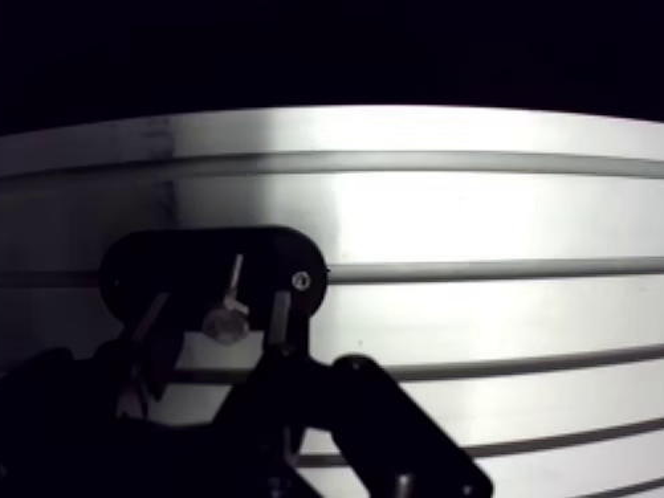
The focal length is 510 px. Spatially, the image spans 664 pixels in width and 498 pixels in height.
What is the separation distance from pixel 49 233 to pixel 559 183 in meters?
0.244

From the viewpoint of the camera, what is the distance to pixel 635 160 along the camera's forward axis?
22.0 cm

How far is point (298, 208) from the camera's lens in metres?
0.219

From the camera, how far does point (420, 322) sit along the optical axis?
0.231m

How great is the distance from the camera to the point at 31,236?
0.220m

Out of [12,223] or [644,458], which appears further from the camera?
[644,458]

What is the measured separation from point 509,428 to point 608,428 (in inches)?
2.82

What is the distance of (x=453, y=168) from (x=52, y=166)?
186 mm

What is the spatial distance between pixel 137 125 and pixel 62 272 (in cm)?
8.5

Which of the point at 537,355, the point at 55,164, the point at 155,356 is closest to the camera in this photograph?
the point at 155,356

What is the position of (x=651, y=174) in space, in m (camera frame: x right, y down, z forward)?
(0.164, -0.039, 0.222)

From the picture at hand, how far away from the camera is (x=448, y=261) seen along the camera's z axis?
0.227 meters

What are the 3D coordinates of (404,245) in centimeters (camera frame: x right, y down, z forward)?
(3.2, -0.1, 22.3)

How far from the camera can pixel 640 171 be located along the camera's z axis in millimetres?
222

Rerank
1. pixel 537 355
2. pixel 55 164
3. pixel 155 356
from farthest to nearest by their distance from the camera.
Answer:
pixel 537 355 → pixel 55 164 → pixel 155 356

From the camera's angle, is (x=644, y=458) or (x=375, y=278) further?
(x=644, y=458)

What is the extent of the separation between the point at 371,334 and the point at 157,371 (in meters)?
0.110

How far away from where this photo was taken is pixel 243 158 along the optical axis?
0.720 feet

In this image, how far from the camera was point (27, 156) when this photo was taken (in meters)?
0.211

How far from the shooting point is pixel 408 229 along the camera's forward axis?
0.221 m

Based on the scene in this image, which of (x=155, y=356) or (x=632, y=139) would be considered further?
(x=632, y=139)

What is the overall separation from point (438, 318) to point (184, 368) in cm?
12.2

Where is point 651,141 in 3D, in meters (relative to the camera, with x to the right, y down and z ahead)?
(0.160, -0.055, 0.214)
